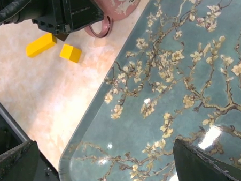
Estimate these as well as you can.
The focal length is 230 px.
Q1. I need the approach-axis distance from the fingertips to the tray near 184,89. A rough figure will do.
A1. About 15 cm.

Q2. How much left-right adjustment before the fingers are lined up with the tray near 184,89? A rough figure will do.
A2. Right by 11 cm.

